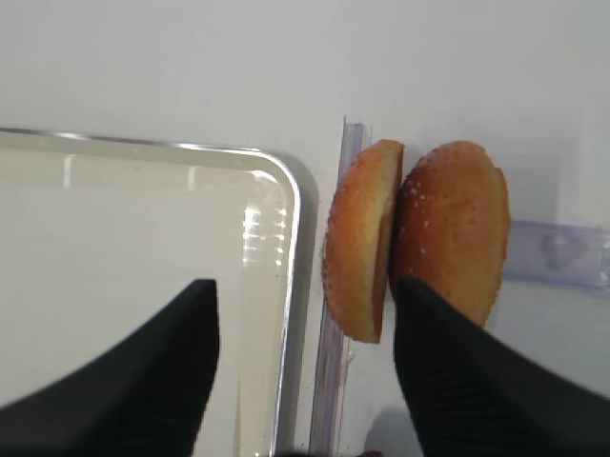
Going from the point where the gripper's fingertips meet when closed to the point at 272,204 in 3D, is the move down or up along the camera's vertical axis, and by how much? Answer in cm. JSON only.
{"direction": "up", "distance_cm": 3.1}

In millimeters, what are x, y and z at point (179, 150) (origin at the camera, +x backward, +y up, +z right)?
(-275, 37, -76)

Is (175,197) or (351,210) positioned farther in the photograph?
(175,197)

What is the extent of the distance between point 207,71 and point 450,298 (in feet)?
0.66

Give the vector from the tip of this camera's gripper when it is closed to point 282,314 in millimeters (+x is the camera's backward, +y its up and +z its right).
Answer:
(-157, -35, -15)

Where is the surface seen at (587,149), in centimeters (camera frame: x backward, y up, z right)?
(-25.8, 3.6, 15.4)

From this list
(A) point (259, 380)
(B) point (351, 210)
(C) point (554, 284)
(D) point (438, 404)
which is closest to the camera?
(D) point (438, 404)

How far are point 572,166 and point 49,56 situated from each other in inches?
12.70

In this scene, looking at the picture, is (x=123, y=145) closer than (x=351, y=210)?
No

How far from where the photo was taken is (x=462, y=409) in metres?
0.08

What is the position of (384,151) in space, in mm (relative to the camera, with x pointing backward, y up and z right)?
(-193, 26, 32)

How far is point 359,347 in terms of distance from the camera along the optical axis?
10.85 inches

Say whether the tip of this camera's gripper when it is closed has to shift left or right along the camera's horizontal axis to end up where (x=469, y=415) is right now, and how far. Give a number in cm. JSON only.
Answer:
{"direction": "right", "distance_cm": 2.6}

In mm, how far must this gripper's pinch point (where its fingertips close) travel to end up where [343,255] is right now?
61

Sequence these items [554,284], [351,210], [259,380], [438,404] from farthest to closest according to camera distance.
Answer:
[259,380], [554,284], [351,210], [438,404]

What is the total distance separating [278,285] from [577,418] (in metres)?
0.23

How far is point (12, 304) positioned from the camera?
0.30m

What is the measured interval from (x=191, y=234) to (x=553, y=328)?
0.22m

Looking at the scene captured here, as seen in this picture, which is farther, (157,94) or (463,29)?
(157,94)

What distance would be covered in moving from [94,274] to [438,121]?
230 mm

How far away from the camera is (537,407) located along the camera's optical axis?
64 millimetres

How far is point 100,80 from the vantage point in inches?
11.66

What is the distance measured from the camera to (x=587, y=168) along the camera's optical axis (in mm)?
258

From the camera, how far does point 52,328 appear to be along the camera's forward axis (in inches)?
11.75

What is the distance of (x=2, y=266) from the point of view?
303 mm

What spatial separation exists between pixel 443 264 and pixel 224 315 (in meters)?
0.15

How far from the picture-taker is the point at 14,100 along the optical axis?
0.30 m
